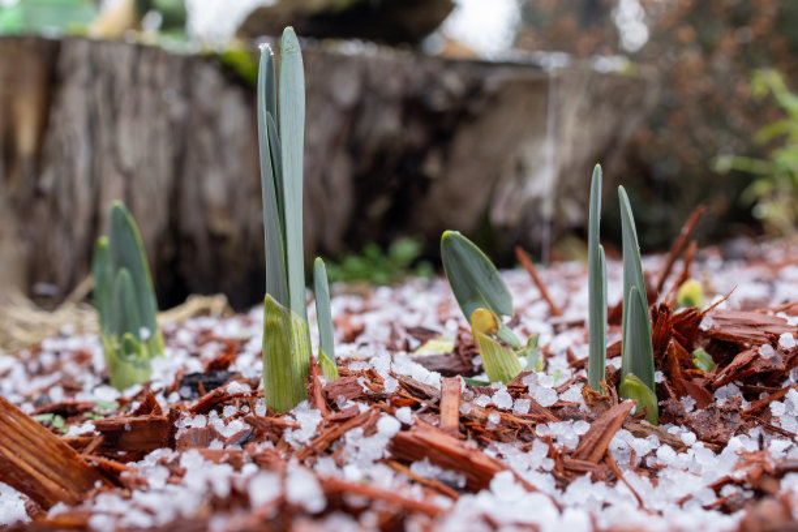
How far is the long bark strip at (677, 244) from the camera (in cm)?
47.4
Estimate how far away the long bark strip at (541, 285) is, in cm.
49.5
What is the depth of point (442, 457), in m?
0.335
